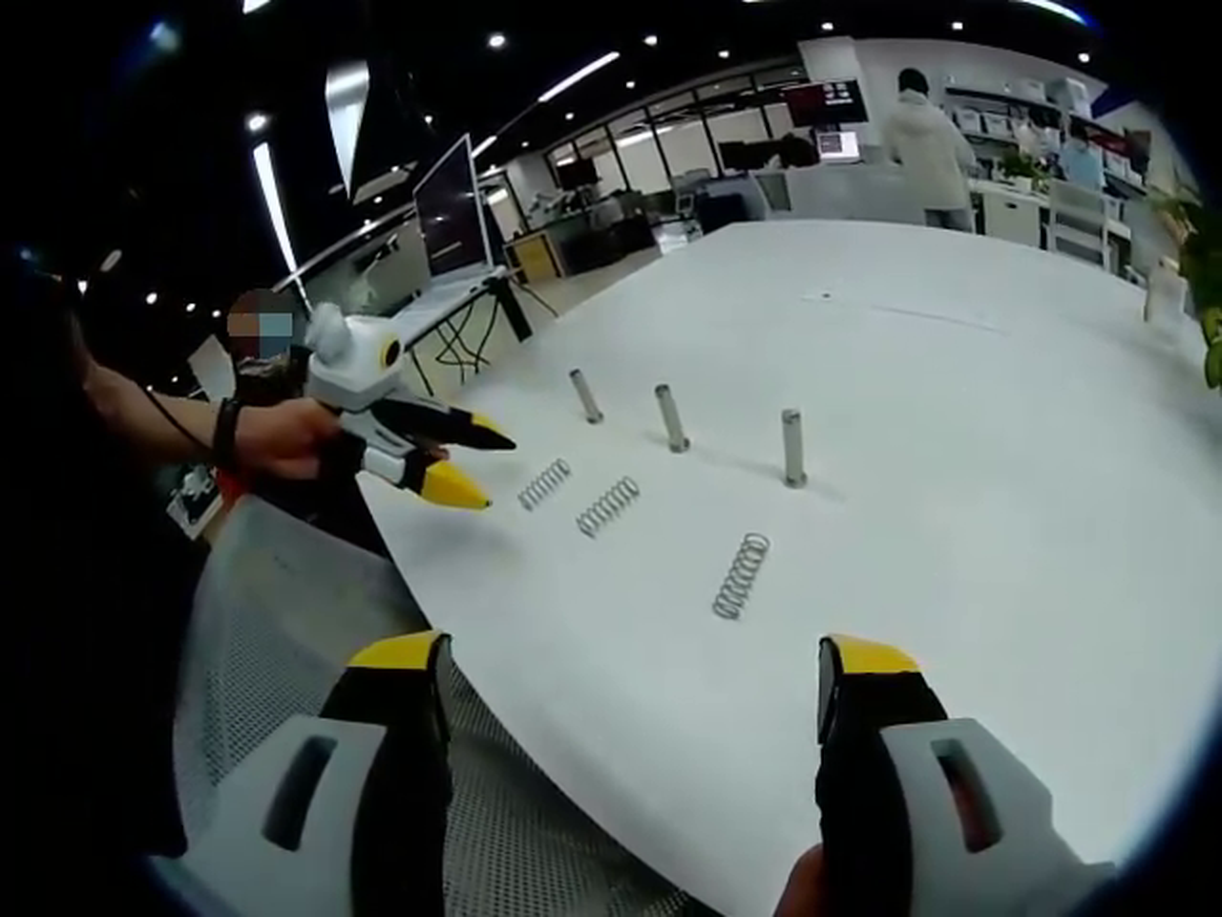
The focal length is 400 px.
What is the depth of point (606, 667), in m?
0.21
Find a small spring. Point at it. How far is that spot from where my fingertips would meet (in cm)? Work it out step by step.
Where the fingertips would meet: pixel (639, 651), depth ~ 12.5 cm
Small spring: pixel (554, 476), depth ~ 36.3 cm
Ahead = object depth - fingertip depth = 36.3 - 12.5 = 23.8 cm
Right of the fingertips ~ -7.0 cm
Down from the fingertips ~ -5.3 cm
Distance = sqrt(ahead**2 + right**2 + down**2) = sqrt(23.8**2 + (-7.0)**2 + (-5.3)**2) = 25.4 cm
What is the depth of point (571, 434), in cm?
40.7
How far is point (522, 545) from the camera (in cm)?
31.0
